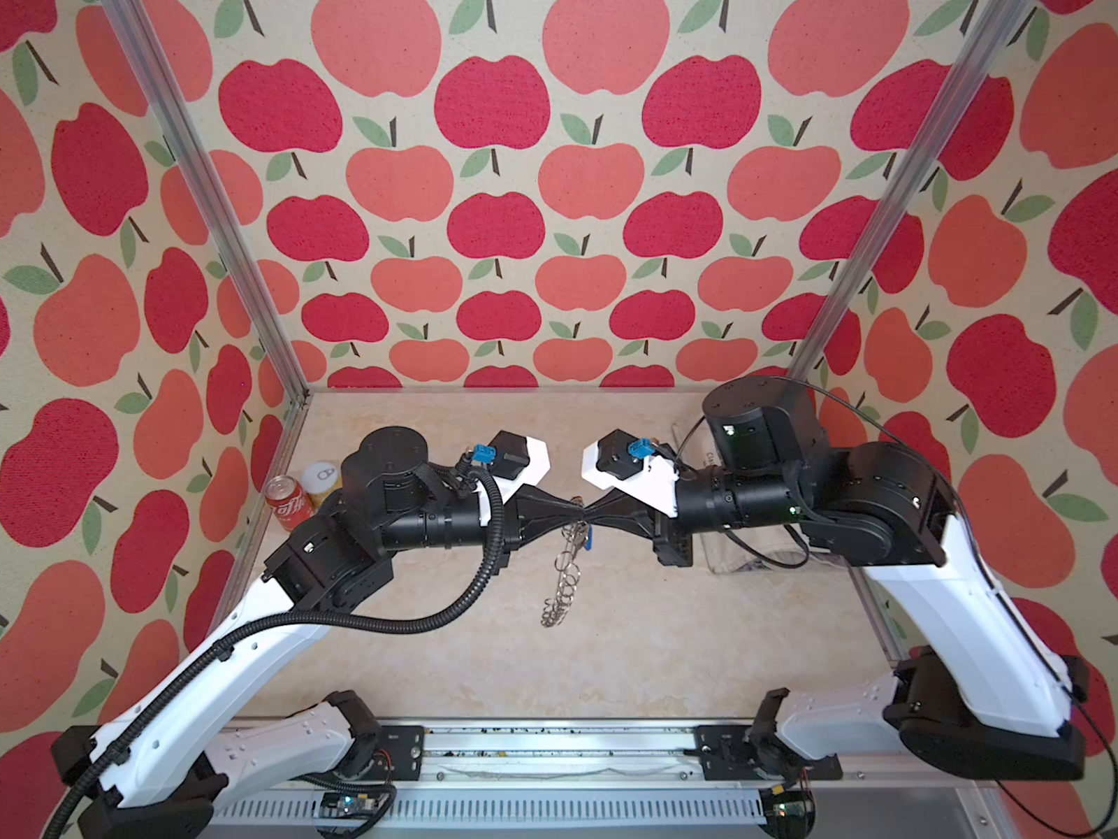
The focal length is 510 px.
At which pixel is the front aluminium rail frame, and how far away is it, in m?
(475, 780), 0.735 m
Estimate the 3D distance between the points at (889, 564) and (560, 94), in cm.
81.7
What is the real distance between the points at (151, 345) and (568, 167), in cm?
74.2
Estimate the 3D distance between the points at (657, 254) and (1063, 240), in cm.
57.3
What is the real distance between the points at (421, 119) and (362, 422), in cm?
63.0
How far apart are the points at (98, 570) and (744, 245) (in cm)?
119.2
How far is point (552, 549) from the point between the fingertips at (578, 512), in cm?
4.6
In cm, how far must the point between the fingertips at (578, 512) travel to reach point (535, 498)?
5.5
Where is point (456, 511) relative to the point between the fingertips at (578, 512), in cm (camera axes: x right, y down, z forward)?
-12.0, -0.8, -4.7
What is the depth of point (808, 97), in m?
0.82
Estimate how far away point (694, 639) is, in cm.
86.5
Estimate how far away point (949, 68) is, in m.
0.77
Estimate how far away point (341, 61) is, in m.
0.79
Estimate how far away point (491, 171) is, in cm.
91.1
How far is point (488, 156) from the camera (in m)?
0.90
